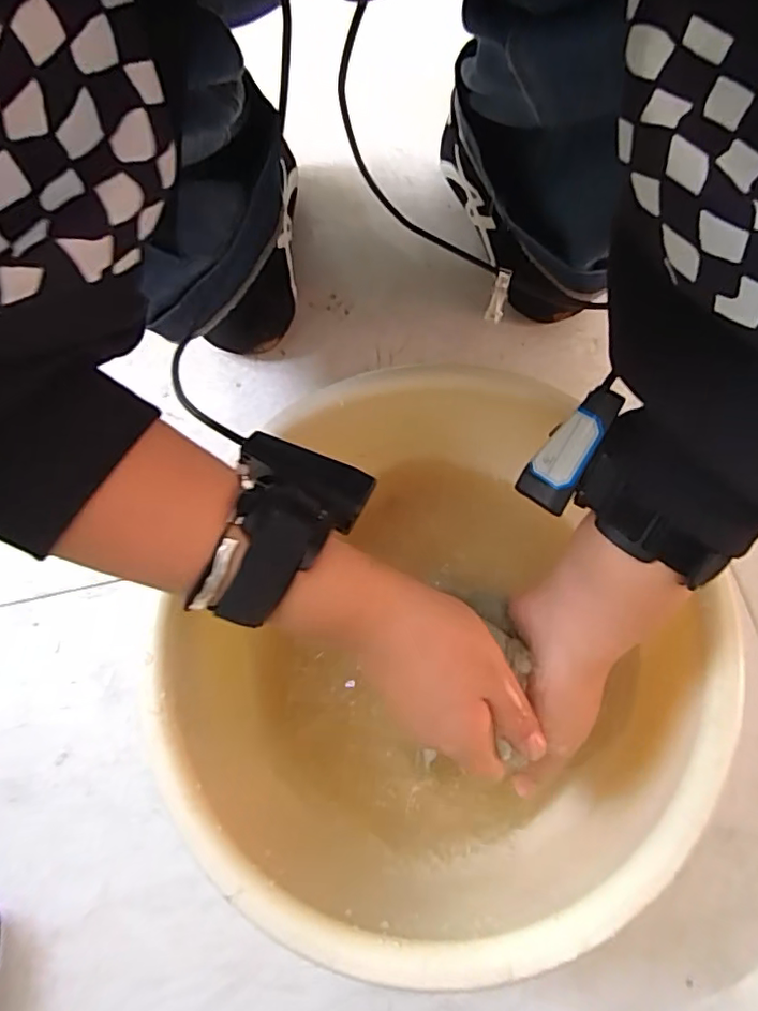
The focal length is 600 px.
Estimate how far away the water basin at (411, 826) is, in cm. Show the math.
Endpoints: (446, 367), (446, 989)
Physical size ≈ 40.7 cm
Size in the image = 989 − 367 = 622 px
Distance = focal length × physical size ÷ size in the image = 600 × 40.7 ÷ 622 = 39.3 cm
